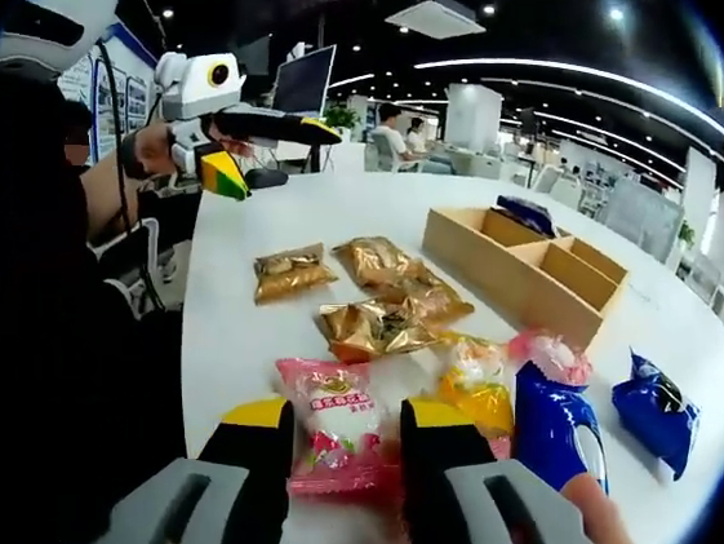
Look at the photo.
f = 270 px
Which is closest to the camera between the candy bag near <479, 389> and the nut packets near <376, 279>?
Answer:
the candy bag
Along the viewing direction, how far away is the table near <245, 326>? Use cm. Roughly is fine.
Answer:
~17 cm
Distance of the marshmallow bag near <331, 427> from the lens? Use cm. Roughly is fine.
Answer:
~9 cm
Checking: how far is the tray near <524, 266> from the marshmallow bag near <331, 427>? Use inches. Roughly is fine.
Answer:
~7 in
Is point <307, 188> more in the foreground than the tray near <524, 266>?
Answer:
no
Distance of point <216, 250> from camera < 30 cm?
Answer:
yes
